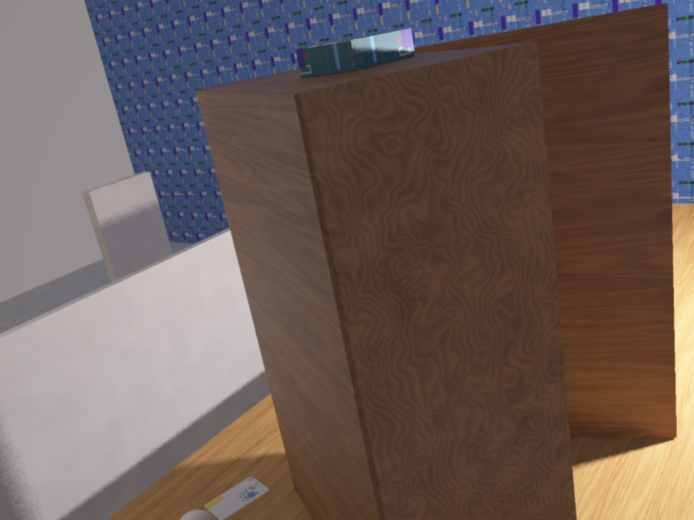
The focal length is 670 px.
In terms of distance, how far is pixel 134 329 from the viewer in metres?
1.306

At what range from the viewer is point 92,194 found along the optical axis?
2791mm

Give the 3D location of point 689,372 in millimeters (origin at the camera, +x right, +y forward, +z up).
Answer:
(568, 1102, -186)

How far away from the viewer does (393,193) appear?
20.15 inches

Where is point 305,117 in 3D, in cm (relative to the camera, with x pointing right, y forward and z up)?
(-2.9, 47.2, 10.0)

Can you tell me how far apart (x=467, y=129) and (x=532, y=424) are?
28.7 centimetres

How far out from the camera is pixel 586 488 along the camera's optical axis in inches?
35.02

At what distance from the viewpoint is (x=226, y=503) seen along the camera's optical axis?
0.998 meters

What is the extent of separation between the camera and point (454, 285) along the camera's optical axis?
553 millimetres

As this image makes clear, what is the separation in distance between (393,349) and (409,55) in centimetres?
29.2

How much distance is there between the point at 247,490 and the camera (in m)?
1.017

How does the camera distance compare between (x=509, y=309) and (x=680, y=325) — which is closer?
(x=509, y=309)

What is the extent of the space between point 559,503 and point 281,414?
0.398 meters

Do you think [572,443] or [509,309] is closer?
[509,309]

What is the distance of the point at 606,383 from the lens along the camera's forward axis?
948 mm

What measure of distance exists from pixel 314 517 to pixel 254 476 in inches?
6.90

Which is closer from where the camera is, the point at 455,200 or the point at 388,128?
the point at 388,128
